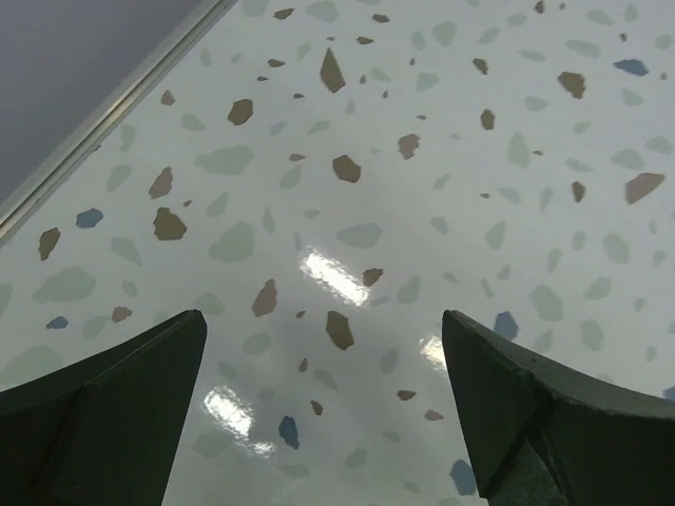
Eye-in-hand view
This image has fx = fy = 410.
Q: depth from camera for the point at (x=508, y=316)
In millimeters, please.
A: 212 mm.
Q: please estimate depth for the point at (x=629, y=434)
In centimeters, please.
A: Approximately 5.4 cm.
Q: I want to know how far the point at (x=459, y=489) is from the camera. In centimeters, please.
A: Maybe 19.1 cm.
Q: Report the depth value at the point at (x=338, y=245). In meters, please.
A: About 0.226 m from the camera.
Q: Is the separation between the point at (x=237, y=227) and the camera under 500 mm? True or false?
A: True.
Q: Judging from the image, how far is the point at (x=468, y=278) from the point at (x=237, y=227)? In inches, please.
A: It comes to 5.1 in.
